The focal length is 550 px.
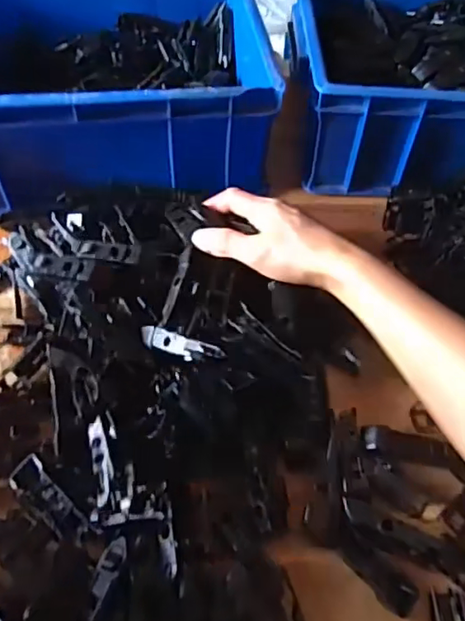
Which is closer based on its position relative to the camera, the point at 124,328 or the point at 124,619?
the point at 124,619

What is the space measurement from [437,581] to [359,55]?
1.583ft

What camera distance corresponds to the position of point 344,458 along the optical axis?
0.378 metres

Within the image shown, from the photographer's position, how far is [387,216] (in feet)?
1.719

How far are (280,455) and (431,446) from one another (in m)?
0.104

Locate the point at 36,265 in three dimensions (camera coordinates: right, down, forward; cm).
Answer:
(-14.0, -3.7, 40.9)

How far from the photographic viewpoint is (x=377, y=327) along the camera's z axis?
14.07 inches

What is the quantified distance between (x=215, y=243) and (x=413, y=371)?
17.1 cm

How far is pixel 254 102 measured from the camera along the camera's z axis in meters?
0.433

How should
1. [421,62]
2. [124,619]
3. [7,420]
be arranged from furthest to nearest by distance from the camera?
[421,62], [7,420], [124,619]

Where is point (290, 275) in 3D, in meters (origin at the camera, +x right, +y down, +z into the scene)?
(0.043, -0.028, 0.390)

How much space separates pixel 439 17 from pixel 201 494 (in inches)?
21.88

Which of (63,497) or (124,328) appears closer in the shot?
(63,497)

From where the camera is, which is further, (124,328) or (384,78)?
(384,78)

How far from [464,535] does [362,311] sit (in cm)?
14.9

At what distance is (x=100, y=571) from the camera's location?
1.079 feet

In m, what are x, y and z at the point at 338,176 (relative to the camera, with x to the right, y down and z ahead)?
(0.105, -0.134, 0.516)

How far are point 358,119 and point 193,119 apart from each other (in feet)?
0.477

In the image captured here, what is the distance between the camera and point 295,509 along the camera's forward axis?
35.9cm

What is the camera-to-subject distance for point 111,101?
16.35 inches

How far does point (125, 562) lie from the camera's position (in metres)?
0.329

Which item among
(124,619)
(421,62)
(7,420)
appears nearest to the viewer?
(124,619)

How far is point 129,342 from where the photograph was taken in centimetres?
40.1
